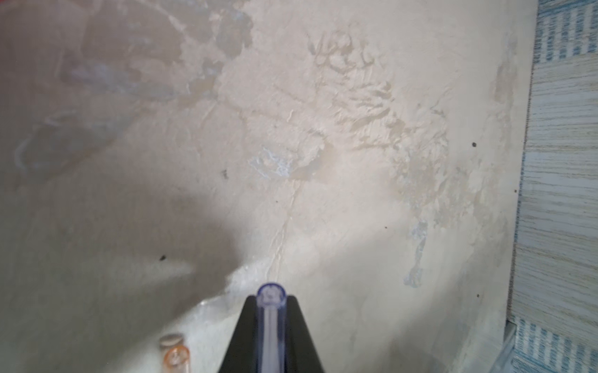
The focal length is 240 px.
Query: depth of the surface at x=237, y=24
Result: 9.4 cm
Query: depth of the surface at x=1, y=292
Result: 5.9 cm
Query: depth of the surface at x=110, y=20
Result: 6.7 cm
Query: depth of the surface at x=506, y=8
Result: 29.1 cm
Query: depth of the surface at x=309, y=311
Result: 13.9 cm
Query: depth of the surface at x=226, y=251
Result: 10.1 cm
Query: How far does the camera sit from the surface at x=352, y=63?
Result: 14.1 cm
